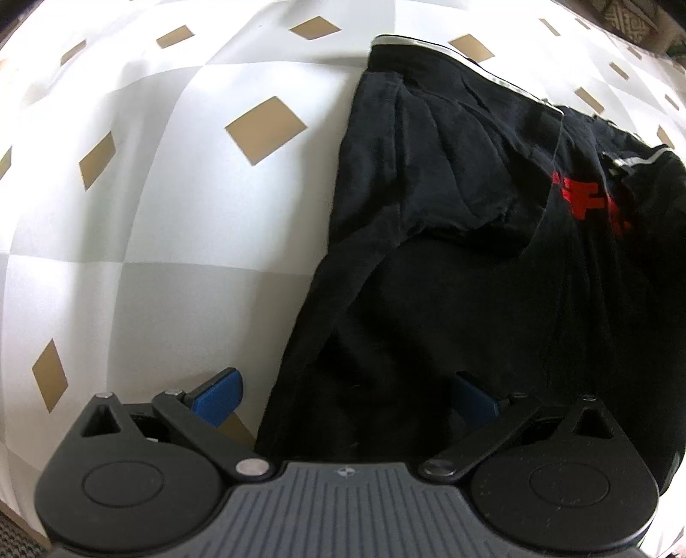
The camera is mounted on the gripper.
Operator: In this photo, does pixel 112,428 lie less than 0.05 meters from the point the shot was taken from? (Y/N)
Robot: N
Operator: does the camera sit more than 0.3 meters from pixel 157,383
(Y/N)
Robot: N
Operator: At what distance from the camera does pixel 228,302 appear? A rough figure will do.
Robot: roughly 0.19 meters
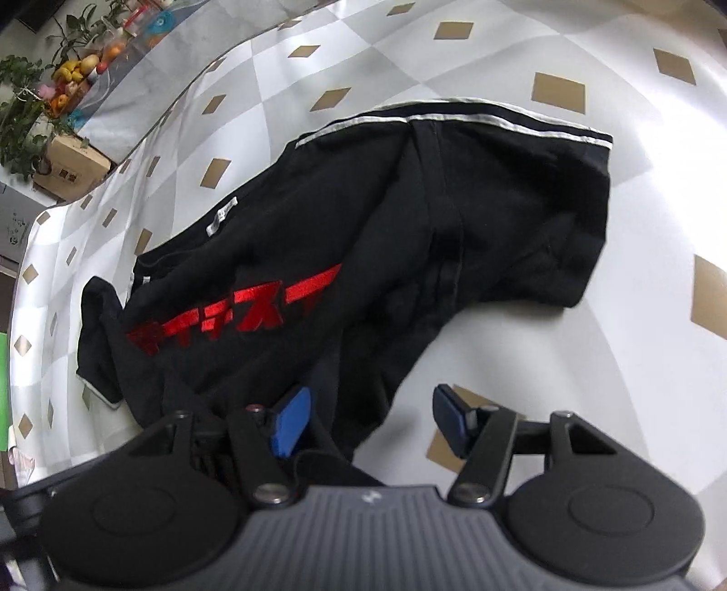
Operator: In this photo, does pixel 204,128 lie less than 0.22 meters from the point the shot was taken from? (Y/N)
Robot: N
Operator: does the camera sit more than 0.097 meters from pixel 613,100
(Y/N)
Robot: Y
Operator: At what distance from the camera does pixel 212,345 appear? A rough figure will do.
Robot: roughly 0.24 meters
